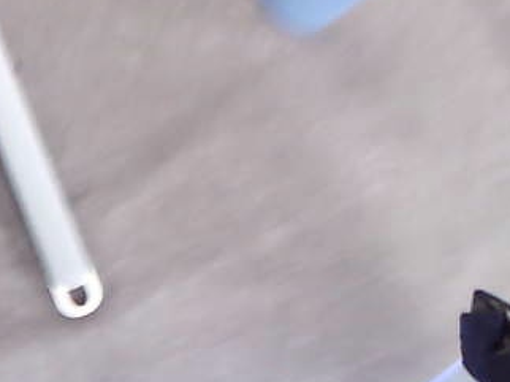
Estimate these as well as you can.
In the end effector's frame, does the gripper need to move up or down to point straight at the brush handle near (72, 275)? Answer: down
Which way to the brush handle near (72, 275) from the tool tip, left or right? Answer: left
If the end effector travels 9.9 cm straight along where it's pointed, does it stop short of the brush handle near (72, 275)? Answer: yes
